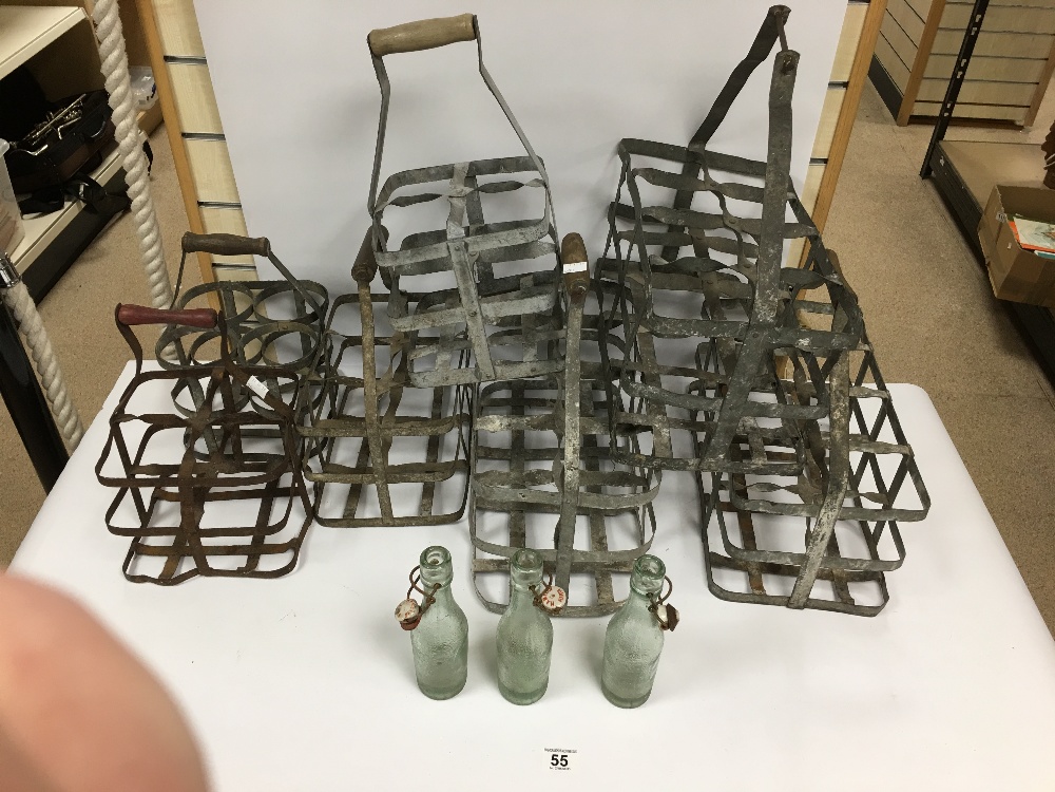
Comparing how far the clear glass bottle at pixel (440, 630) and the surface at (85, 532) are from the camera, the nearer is the clear glass bottle at pixel (440, 630).
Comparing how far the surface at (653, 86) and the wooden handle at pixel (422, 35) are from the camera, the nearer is the wooden handle at pixel (422, 35).
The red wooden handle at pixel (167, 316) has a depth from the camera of 4.1 ft.
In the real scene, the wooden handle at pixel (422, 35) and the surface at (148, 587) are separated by 2.2 ft, point to point.
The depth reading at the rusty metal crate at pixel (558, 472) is 4.1 ft.
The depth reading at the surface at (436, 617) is 3.7 ft.
